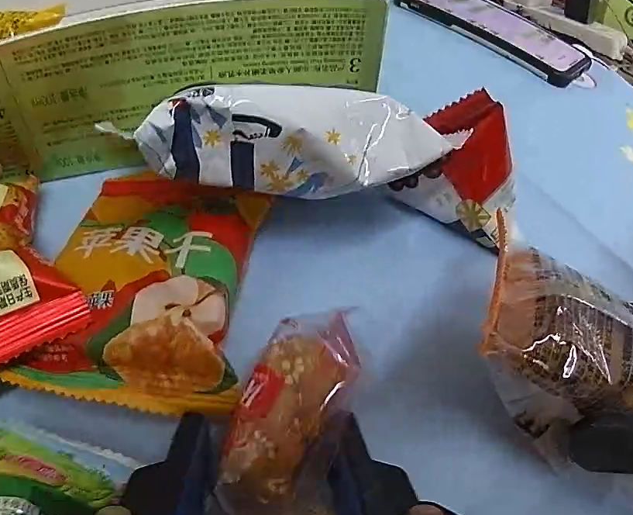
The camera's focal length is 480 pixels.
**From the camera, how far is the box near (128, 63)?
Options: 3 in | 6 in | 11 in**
6 in

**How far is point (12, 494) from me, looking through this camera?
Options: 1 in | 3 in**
3 in

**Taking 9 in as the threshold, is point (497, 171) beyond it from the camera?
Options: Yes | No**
No

